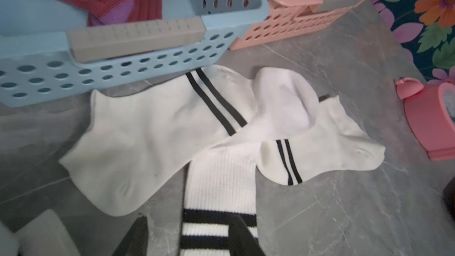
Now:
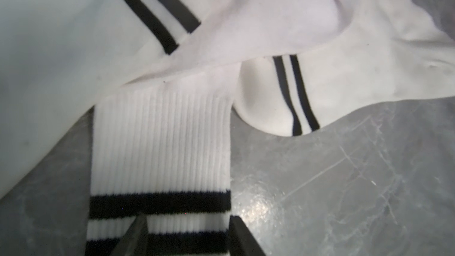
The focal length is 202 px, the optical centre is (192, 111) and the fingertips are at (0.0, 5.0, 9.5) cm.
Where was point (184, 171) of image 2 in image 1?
[232, 200]
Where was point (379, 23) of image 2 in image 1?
[330, 124]
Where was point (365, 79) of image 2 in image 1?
[325, 156]
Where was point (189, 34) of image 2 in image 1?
[241, 127]
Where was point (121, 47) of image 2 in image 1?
[206, 129]
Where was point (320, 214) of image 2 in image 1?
[305, 236]
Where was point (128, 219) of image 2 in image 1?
[204, 225]
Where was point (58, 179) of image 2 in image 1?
[166, 198]
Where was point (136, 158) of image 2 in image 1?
[207, 190]
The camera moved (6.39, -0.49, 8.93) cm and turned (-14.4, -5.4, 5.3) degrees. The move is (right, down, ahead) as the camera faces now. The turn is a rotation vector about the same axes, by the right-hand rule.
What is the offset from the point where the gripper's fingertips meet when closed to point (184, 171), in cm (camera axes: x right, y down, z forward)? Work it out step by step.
In image 1: (232, 200)
Lens distortion: small
Without the rotation = (232, 200) rotated by (14.4, 5.4, -5.3) degrees = (254, 141)
Parallax in x = 254 - 184 = 70 px
Pixels from centre = 254 - 192 = 62 px
Depth = (focal length · move right - pixels from centre · move ahead) / parallax = (202 · 6.39 - 62 · 8.93) / 70 = (1290.78 - 553.66) / 70 = 737.12 / 70 = 10.5 cm
Right of the camera ≈ -0.4 cm
Down from the camera ≈ 2.9 cm
Offset = (right, down, depth) - fingertips = (-0.4, 2.9, 10.5) - (0.0, 5.0, 9.5) = (-0.4, -2.1, 1.0) cm
If I closed now, would that point be between the fingertips? no
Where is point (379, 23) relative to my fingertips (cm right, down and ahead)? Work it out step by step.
In image 1: (330, 124)
Lens distortion: small, but non-square pixels can throw off triangulation
Depth ≈ 14.2 cm
Right of the camera ≈ 13.2 cm
Down from the camera ≈ -5.9 cm
Offset = (right, down, depth) - fingertips = (13.2, -5.9, 14.2) - (0.0, 5.0, 9.5) = (13.2, -10.9, 4.7) cm
If I closed now, would that point be between the fingertips? no
